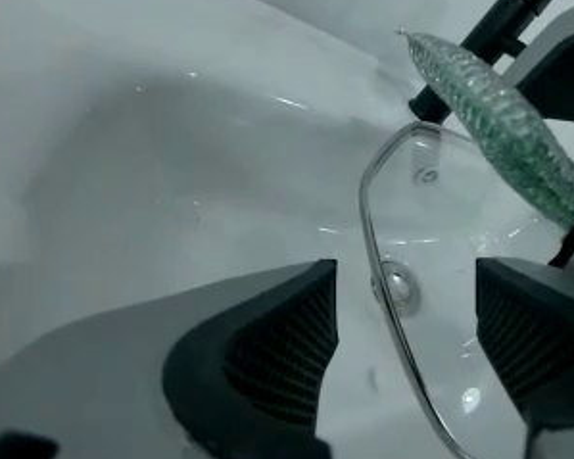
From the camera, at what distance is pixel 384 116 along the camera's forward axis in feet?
0.771

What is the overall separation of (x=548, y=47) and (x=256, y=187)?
231mm

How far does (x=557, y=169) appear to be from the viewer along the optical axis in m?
0.071

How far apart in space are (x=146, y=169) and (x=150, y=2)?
0.377 feet

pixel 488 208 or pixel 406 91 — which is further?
pixel 488 208

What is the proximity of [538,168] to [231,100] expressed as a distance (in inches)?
7.12

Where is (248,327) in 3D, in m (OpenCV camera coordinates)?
(-0.009, 0.021, 0.070)

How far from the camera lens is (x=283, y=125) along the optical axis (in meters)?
0.210

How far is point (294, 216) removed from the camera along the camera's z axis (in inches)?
11.07

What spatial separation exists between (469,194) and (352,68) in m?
0.201

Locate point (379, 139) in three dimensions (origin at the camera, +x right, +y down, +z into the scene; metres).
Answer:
(0.076, -0.075, 0.233)

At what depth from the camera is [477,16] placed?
0.226 m

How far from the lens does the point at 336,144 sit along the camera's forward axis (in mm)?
230

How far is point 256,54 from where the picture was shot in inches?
7.84

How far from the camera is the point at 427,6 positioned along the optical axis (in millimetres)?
229

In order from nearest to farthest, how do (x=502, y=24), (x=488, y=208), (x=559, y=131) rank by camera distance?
1. (x=502, y=24)
2. (x=488, y=208)
3. (x=559, y=131)

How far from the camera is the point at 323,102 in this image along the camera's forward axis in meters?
0.212

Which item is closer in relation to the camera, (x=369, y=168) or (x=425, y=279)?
(x=369, y=168)

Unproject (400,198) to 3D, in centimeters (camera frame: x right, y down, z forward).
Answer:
(11.3, -2.7, 28.6)

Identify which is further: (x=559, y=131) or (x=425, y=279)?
(x=559, y=131)

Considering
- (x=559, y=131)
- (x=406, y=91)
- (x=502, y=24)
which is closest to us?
(x=502, y=24)

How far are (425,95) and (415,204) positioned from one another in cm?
12.0

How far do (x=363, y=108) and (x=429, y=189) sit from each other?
11.8 centimetres
